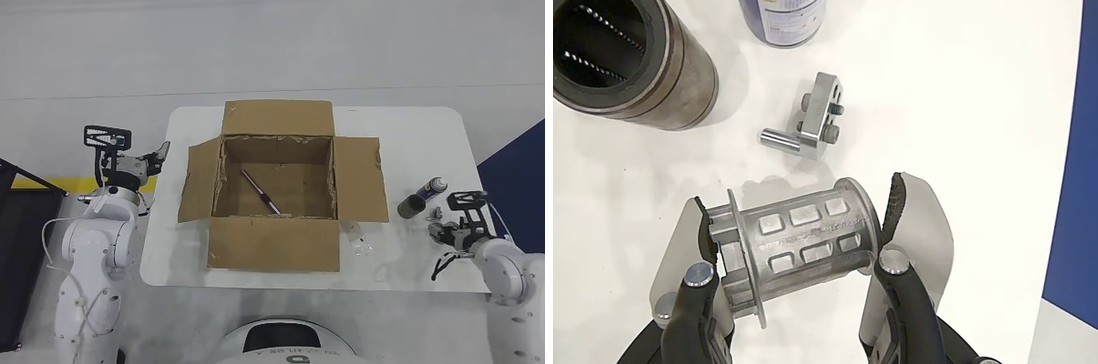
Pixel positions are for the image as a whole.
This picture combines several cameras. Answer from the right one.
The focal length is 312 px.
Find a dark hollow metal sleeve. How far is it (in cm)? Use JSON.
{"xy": [622, 52], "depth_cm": 13.6}
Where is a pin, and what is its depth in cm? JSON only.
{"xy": [780, 140], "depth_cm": 16.3}
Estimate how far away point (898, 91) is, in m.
0.179
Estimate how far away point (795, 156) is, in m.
0.179
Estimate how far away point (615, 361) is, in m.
0.183
